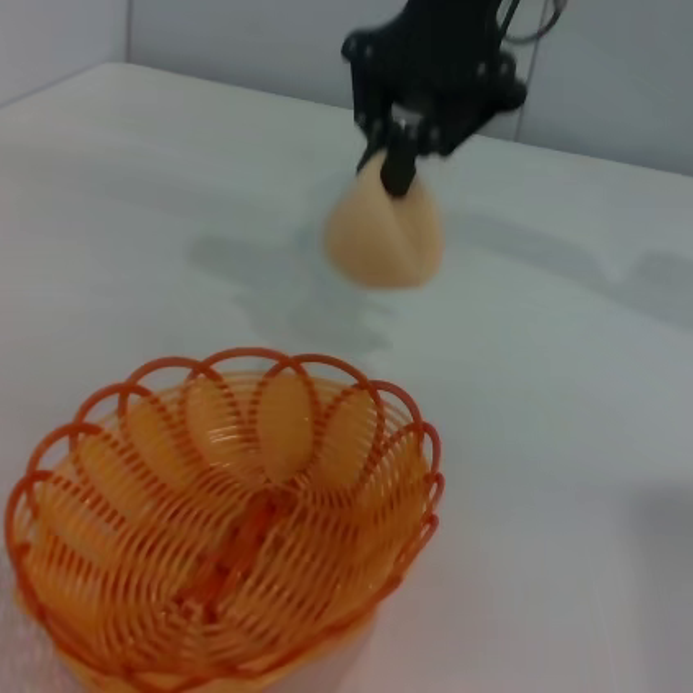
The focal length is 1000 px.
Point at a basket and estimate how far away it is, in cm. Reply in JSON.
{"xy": [223, 521], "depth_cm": 37.0}
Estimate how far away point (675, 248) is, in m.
0.738
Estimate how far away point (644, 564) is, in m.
0.409
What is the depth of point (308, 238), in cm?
65.2
